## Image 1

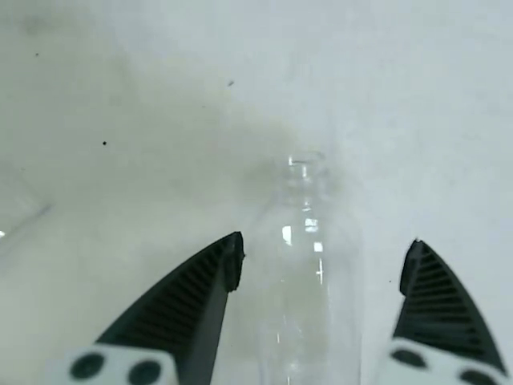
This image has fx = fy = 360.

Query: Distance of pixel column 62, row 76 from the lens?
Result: Roughly 12.7 cm from the viewpoint.
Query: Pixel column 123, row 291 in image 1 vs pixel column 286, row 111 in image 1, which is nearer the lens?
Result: Pixel column 286, row 111 in image 1, I think.
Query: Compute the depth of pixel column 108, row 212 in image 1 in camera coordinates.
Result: 14.6 cm or so.
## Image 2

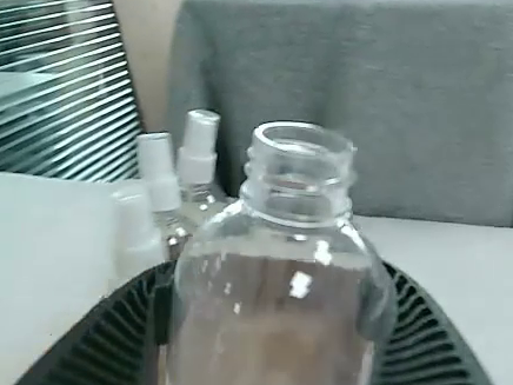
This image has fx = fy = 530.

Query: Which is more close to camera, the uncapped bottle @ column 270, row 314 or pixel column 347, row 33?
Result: The uncapped bottle @ column 270, row 314 is in front.
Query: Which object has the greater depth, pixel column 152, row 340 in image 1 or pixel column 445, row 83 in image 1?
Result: It's pixel column 445, row 83 in image 1.
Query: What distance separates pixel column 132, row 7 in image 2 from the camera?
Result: Approximately 104.3 cm.
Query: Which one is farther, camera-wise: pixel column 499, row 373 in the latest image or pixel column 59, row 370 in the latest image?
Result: The farther one is pixel column 499, row 373 in the latest image.
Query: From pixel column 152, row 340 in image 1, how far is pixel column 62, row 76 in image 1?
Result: They're about 9.6 cm apart.
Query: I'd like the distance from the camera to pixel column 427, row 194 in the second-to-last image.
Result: 15.4 cm from the camera.
